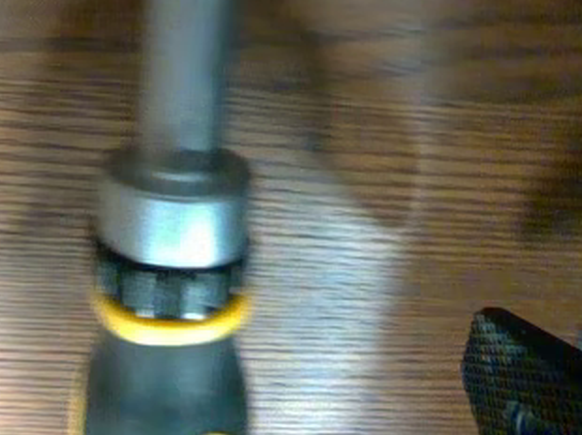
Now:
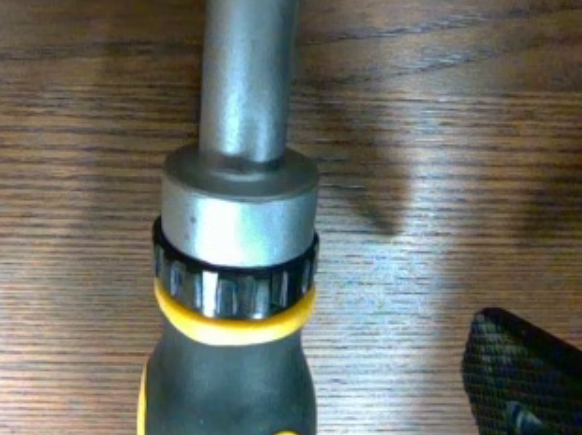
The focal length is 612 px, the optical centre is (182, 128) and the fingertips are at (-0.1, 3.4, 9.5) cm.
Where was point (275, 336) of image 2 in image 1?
[208, 337]
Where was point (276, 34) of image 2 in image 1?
[211, 35]
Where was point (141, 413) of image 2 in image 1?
[81, 413]
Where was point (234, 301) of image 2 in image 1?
[168, 301]
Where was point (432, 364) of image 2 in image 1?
[376, 370]
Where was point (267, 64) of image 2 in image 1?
[203, 65]
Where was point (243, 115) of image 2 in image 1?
[179, 115]
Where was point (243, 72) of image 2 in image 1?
[179, 72]
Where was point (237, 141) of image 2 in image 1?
[174, 142]
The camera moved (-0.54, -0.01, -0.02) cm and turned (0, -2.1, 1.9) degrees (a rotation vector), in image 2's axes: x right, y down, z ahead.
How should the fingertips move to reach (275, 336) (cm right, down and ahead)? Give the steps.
Same point in image 1: (208, 337)
Lens distortion: small
Corrected for the turn = (208, 337) rotated by (0, 2.1, -1.9) degrees = (237, 336)
Shift in x = 237 - 275 = -38 px
Pixels from centre = 237 - 182 = 55 px
Depth = (focal length · move right - pixels from centre · move ahead) / shift = (612 · (-0.54) - 55 · (-0.02)) / (-38) = (-330.48 - (-1.1)) / (-38) = -329.38 / (-38) = 8.7 cm
Right of the camera = (x - centre x) · depth / focal length = (275 - 182) · 8.7 / 612 = 1.3 cm
Down from the camera = (y - centre y) · depth / focal length = (336 - 128) · 8.7 / 612 = 3.0 cm
From the fingertips = (right, down, depth) - fingertips = (1.3, 3.0, 8.7) - (-0.1, 3.4, 9.5) = (1.4, -0.4, -0.8) cm
Would closing now pinch that exact spot? yes
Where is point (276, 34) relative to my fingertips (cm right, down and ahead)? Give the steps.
Same point in image 1: (211, 35)
Lens distortion: small
Corrected for the turn = (211, 35) rotated by (0, 2.1, -1.9) degrees = (230, 33)
Shift in x = 230 - 276 = -46 px
Pixels from centre = 230 - 182 = 48 px
Depth = (focal length · move right - pixels from centre · move ahead) / shift = (612 · (-0.54) - 48 · (-0.02)) / (-46) = (-330.48 - (-0.96)) / (-46) = -329.52 / (-46) = 7.2 cm
Right of the camera = (x - centre x) · depth / focal length = (276 - 182) · 7.2 / 612 = 1.1 cm
Down from the camera = (y - centre y) · depth / focal length = (34 - 128) · 7.2 / 612 = -1.1 cm
From the fingertips = (right, down, depth) - fingertips = (1.1, -1.1, 7.2) - (-0.1, 3.4, 9.5) = (1.2, -4.5, -2.3) cm
Would closing now pinch that exact spot? no
